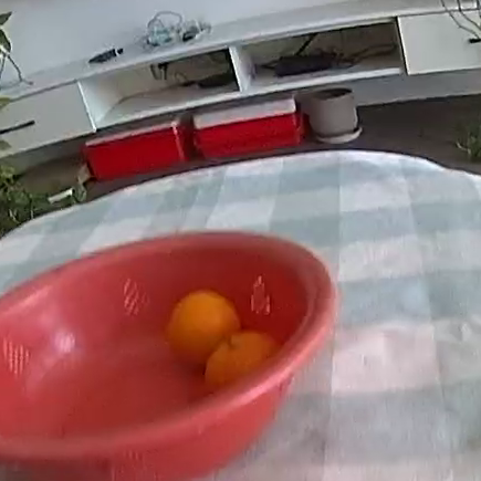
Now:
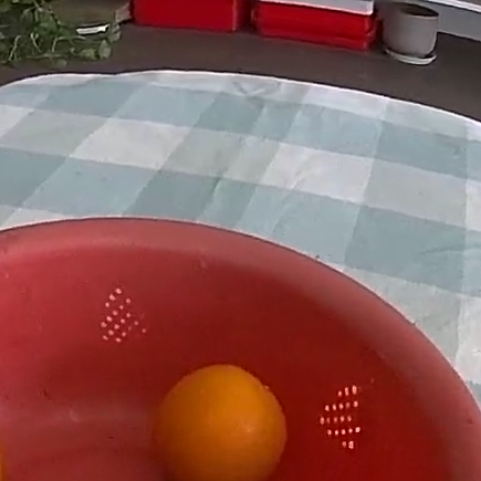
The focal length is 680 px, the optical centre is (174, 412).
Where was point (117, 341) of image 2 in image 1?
[134, 308]
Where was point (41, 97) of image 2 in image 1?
[47, 228]
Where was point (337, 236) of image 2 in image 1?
hidden
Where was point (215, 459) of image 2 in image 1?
[200, 336]
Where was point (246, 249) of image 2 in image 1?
[188, 237]
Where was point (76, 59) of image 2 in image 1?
hidden
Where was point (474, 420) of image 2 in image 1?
[309, 255]
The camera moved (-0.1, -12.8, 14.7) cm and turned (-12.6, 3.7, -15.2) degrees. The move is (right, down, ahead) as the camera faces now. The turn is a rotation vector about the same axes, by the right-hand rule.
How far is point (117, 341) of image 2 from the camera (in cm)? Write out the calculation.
In image 1: (134, 308)
Lens distortion: small
Without the rotation = (134, 308) rotated by (12.6, -3.7, 15.2) degrees = (138, 134)
Shift in y = 134 - 341 = -207 px
Pixels from centre = 134 - 412 = -278 px
Depth = (focal length * move down - pixels from centre * move ahead) / shift = (680 * (-12.8) - (-278) * 14.7) / (-207) = (-8704 - (-4086.6)) / (-207) = -4617.4 / (-207) = 22.3 cm
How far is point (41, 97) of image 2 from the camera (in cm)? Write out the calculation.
In image 1: (47, 228)
Lens distortion: too large to triangulate
Depth by eye ≈ 44.7 cm
